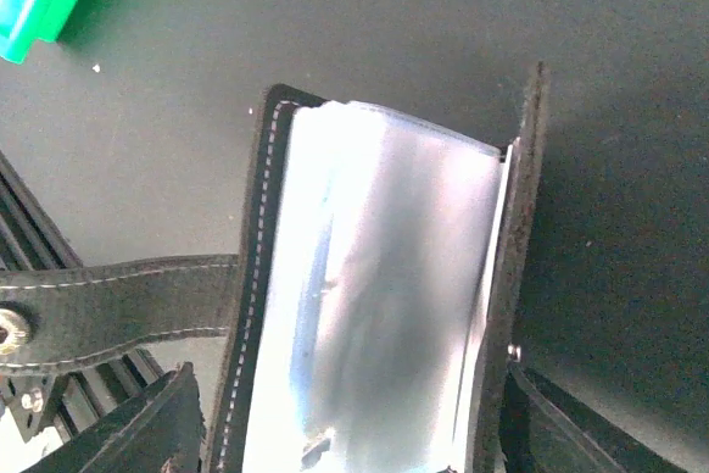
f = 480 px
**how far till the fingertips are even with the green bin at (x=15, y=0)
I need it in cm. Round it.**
Approx. 26 cm.

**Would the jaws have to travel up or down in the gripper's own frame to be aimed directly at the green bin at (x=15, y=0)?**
Move the gripper up.

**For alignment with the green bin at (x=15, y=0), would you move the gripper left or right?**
Left, as far as I can tell.

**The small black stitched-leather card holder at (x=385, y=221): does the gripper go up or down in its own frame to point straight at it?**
It's up in the gripper's frame.

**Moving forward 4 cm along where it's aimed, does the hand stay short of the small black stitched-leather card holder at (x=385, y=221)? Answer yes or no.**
No

